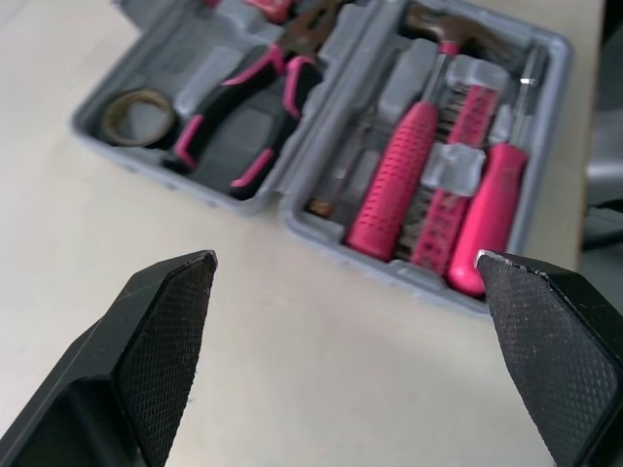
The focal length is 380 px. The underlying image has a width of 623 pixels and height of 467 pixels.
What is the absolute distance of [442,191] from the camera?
20.6cm

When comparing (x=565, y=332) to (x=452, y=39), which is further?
(x=452, y=39)

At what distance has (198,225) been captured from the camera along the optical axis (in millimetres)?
210

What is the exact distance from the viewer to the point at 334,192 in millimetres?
207

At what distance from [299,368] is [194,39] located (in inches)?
8.56

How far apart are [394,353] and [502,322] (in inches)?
4.23

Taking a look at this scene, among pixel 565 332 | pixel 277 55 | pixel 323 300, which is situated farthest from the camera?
pixel 277 55

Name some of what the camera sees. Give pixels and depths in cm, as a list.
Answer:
- tape roll [142,112]: 22.5 cm
- pliers [235,92]: 22.5 cm
- hammer [393,171]: 20.8 cm

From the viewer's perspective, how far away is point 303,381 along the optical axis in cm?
18.4

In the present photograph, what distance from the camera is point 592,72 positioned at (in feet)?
0.874

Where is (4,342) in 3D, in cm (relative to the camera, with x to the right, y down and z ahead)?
(-15.1, 5.4, 18.6)

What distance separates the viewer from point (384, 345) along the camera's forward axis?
0.631ft

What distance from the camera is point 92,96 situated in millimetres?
215

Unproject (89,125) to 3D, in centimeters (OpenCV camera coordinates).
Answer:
(-12.6, -6.1, 21.3)

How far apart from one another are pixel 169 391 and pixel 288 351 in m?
0.122

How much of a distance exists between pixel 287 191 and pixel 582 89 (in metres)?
0.223

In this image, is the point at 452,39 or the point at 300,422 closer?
the point at 300,422

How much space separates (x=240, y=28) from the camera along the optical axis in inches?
9.76
